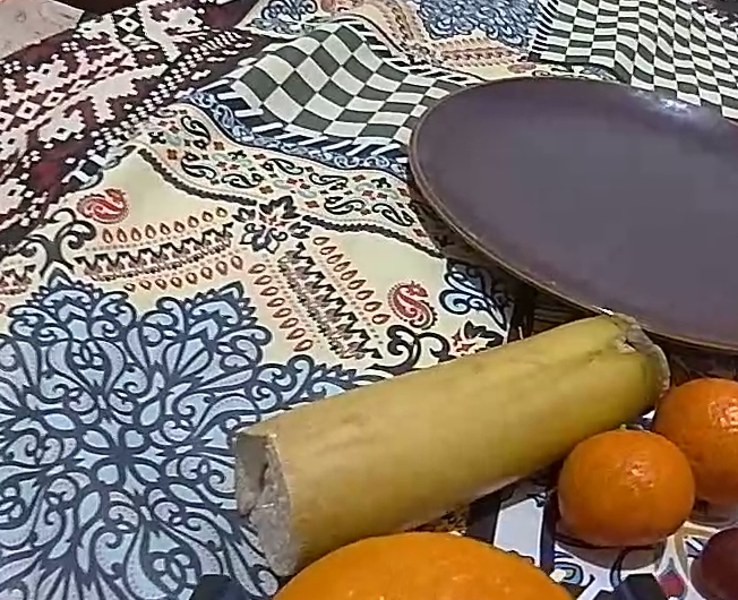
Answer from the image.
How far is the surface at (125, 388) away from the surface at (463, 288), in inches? ~4.2 inches
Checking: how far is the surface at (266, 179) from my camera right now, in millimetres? ~248 millimetres
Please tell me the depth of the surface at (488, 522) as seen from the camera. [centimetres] ~16.0 centimetres
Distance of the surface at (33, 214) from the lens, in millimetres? ~241 millimetres
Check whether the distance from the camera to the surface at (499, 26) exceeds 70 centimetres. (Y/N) N
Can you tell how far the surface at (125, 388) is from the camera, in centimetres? ~17.1 centimetres
